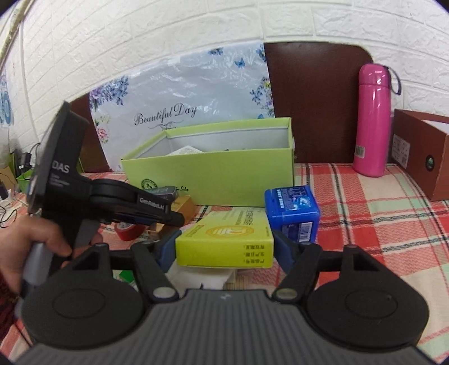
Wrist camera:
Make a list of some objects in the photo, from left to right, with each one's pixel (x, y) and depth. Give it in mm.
- red tape roll: [126, 232]; 275 mm
- brown cardboard box: [184, 205]; 290 mm
- white plastic packet: [226, 83]; 374 mm
- light green cardboard box: [233, 163]; 271 mm
- blue plastic container: [294, 211]; 205 mm
- pink bottle: [373, 131]; 278 mm

